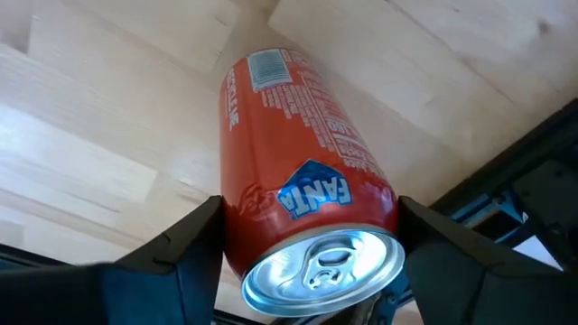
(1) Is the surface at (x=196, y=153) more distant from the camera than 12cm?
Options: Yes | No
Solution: Yes
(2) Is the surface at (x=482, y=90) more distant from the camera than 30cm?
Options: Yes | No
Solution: No
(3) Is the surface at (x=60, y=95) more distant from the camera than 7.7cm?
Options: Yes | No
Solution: Yes
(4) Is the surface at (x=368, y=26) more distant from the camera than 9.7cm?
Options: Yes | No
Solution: Yes
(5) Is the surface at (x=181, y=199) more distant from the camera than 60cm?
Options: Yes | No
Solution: No
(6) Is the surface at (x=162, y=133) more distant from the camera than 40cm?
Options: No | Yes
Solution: No
